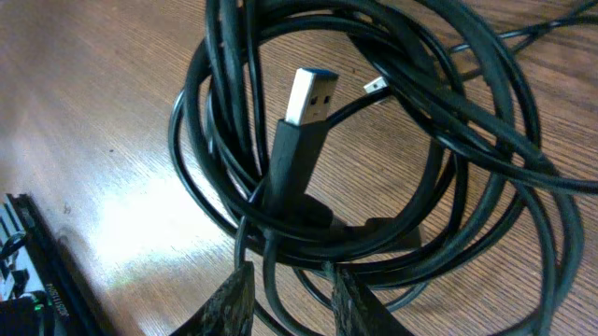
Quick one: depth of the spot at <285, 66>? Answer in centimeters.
21.8 cm
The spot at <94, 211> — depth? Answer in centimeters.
31.8 cm
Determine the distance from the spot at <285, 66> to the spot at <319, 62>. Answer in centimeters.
2.7 cm
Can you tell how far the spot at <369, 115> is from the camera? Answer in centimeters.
18.1 cm
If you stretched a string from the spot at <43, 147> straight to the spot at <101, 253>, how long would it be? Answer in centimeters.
20.5 cm
